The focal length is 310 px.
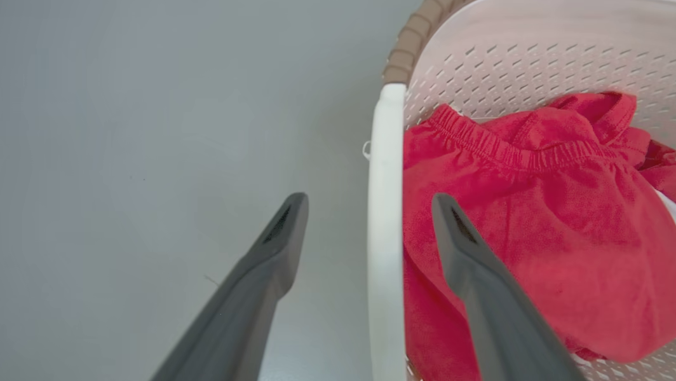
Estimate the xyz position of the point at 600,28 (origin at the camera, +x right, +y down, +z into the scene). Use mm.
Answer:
(119, -74, 127)

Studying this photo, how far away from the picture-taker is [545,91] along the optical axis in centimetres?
17.3

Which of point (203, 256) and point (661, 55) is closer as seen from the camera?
point (661, 55)

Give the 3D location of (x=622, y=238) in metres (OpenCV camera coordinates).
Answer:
(0.129, 0.022, 0.129)

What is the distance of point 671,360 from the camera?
178 mm

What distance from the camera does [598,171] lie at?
0.144m

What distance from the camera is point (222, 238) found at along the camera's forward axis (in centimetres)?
22.8

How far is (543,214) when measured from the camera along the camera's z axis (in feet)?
0.464

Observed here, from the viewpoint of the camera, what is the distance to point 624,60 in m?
0.145

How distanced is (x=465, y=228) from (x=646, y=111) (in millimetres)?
202

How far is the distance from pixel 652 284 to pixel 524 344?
0.125 metres

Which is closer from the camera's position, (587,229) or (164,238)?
(587,229)

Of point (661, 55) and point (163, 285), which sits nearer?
point (661, 55)

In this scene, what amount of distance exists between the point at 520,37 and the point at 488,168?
0.066 meters

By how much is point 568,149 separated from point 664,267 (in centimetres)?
7.4

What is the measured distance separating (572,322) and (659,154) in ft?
0.504

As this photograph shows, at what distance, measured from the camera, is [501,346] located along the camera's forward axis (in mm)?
61

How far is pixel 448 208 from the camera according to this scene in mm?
95

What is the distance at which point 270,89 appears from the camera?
9.28 inches

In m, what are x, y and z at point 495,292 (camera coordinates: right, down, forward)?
(0.037, 0.024, 0.069)
